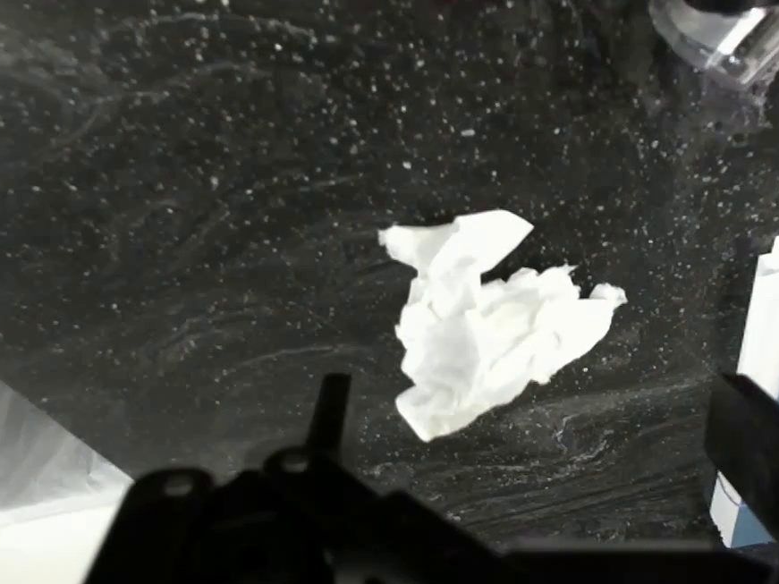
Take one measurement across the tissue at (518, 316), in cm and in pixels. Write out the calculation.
Actual size ~ 8.8 cm
Opposite edges: (395, 336), (627, 300)
Size in the image = sqrt((627 - 395)**2 + (336 - 300)**2) = 235 px
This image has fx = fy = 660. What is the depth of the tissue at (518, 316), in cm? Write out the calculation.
Distance from the camera = focal length * actual size / size in the image = 660 * 8.8 / 235 = 24.7 cm
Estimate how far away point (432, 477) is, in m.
0.345
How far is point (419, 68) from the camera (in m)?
0.168
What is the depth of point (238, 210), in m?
0.199
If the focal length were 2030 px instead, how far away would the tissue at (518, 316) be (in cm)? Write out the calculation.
Distance from the camera = focal length * actual size / size in the image = 2030 * 8.8 / 235 = 76.0 cm
